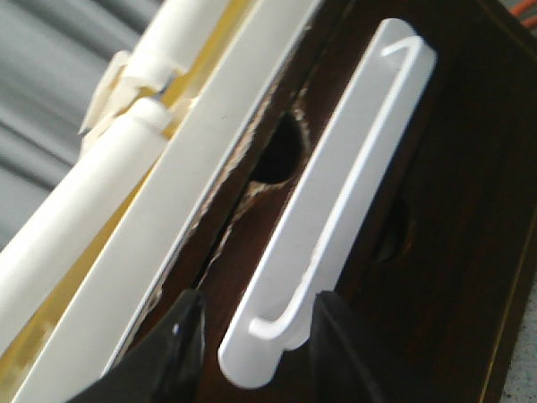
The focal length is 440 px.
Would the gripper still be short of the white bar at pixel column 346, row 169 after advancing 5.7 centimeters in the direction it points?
Yes
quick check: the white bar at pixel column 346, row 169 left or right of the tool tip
Horizontally, the white bar at pixel column 346, row 169 is offset from the gripper to the right.
